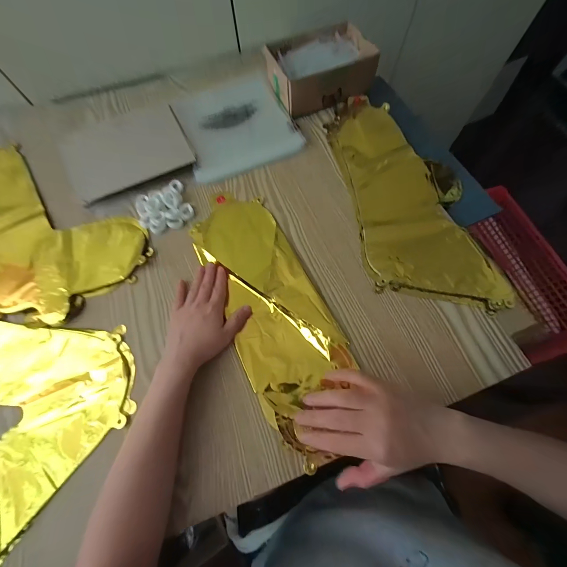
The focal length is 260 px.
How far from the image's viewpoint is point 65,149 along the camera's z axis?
20.40 inches

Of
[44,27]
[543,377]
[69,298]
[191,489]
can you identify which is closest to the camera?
[191,489]

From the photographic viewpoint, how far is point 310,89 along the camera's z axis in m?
0.507

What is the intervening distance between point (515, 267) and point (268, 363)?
852mm

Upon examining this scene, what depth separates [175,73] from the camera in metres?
0.607

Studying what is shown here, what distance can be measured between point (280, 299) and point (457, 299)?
25.2cm

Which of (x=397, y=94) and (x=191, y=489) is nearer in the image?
(x=191, y=489)

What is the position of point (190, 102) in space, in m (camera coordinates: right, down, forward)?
(-0.187, -0.364, 0.531)

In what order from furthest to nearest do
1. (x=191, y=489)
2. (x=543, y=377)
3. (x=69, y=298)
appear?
(x=543, y=377) > (x=69, y=298) > (x=191, y=489)

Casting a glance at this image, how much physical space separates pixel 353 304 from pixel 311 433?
18.5 centimetres

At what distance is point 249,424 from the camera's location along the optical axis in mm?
329

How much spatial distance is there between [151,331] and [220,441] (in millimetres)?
177

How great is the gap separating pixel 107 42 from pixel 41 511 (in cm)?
77.8

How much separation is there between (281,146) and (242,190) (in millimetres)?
124

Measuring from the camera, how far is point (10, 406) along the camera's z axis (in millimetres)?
338

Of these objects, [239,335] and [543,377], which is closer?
[239,335]

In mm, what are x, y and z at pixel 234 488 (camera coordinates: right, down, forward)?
(-56, 235, 303)

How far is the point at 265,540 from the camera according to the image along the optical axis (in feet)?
1.327

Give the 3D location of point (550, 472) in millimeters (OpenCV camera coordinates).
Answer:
(266, 189, 264)

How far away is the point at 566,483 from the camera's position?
25.7 centimetres

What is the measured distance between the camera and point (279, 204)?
1.481ft

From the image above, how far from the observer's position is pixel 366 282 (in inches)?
15.47
